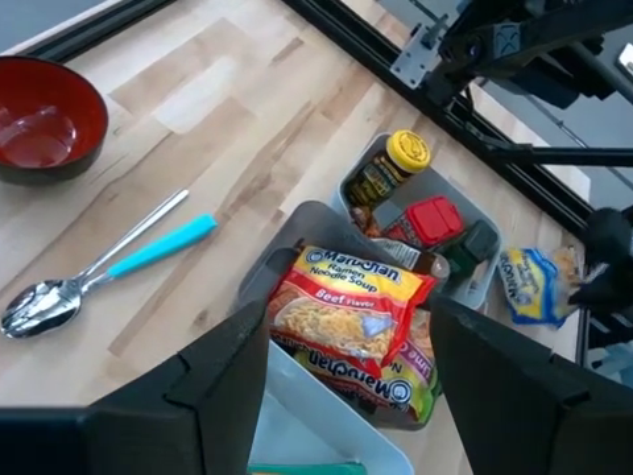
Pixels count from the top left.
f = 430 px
Q1. quick q: the surface at (x=302, y=118) farther from cam than the surface at (x=210, y=269)? Answer yes or no.
A1. Yes.

Q2. need distance the surface at (x=102, y=65) to the surface at (x=302, y=118)
A2. Approx. 240 millimeters.

Q3. please estimate depth for the ramen packet at (x=350, y=310)
A3. Approx. 374 millimeters.

Q4. Say the depth of the surface at (x=144, y=301).
A4. Approx. 377 millimeters.

Q5. Tell me the distance from the viewpoint to the surface at (x=596, y=153).
A5. Approx. 619 millimeters.

Q6. Give me the difference in range between the surface at (x=102, y=65) and the surface at (x=116, y=240), the first being farther.
A6. Approx. 75 millimeters.

Q7. In this picture, how far from the camera is the surface at (x=627, y=214)?
A7. Approx. 659 millimeters.

